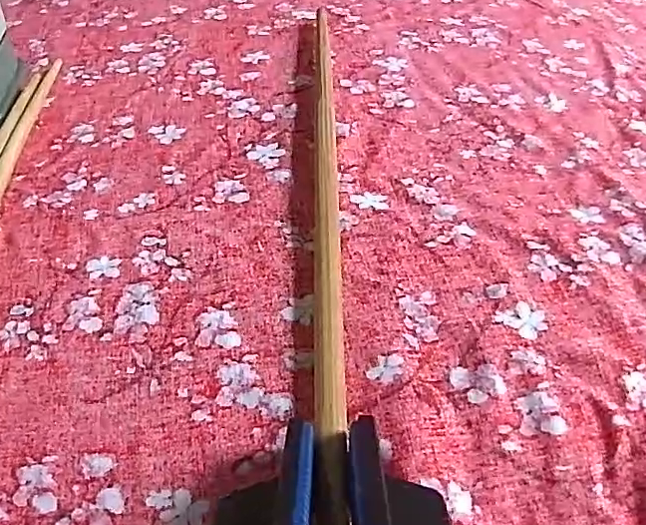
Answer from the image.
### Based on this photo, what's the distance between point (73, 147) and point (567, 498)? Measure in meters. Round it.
Close to 0.19 m.

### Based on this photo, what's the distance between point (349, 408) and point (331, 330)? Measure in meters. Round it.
Close to 0.02 m.

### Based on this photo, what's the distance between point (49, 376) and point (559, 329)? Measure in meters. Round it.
Close to 0.13 m.

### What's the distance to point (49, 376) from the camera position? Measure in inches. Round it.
Around 6 in.

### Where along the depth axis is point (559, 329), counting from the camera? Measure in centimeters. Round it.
It's 15 cm away.

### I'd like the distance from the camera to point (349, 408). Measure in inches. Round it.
About 5 in from the camera.

